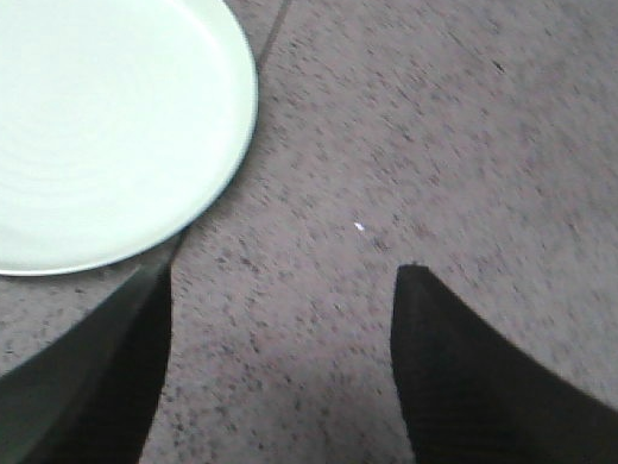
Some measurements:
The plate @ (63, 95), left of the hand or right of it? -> left
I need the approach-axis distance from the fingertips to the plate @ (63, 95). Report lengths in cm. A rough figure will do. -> 17
